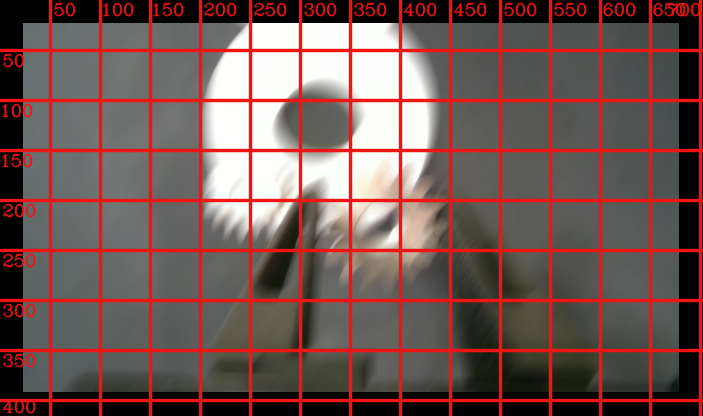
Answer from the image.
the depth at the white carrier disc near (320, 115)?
approx. 8.0 inches
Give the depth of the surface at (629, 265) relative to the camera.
approx. 8.0 inches
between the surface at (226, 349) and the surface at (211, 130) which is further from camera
the surface at (211, 130)
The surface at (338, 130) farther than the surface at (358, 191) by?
approx. 3.7 inches
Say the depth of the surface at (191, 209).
approx. 8.3 inches
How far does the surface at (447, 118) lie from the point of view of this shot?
approx. 8.0 inches
